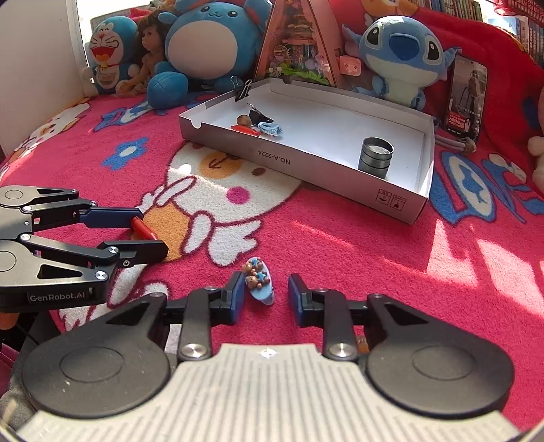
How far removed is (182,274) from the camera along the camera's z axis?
0.584 ft

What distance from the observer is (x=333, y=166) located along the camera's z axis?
21.7cm

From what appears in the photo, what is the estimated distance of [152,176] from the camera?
266 mm

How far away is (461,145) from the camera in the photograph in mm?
291

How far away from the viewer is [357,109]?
14.66 inches

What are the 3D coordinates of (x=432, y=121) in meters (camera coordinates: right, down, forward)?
(0.238, -0.139, 0.293)

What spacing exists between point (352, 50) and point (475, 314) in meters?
0.435

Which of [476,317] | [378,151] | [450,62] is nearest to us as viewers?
[476,317]

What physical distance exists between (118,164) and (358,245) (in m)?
0.302

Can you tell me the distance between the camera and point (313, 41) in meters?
0.354

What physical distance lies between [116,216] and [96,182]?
12.3 centimetres

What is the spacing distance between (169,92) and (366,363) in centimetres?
46.3

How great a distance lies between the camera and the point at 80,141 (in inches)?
14.11

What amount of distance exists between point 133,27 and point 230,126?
50.6 centimetres

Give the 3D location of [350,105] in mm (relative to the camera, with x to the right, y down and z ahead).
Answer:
(135, -183, 375)

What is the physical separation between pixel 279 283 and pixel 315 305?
8.0 centimetres

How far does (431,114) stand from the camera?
0.372 meters

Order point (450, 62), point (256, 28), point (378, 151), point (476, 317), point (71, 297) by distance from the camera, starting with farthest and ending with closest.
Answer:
point (256, 28)
point (450, 62)
point (378, 151)
point (476, 317)
point (71, 297)

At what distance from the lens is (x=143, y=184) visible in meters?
0.255

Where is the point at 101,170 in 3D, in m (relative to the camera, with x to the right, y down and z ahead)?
(-0.224, -0.062, 0.281)

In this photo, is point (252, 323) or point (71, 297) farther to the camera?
point (252, 323)

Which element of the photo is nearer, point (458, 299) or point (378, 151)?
point (458, 299)

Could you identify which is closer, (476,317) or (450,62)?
(476,317)
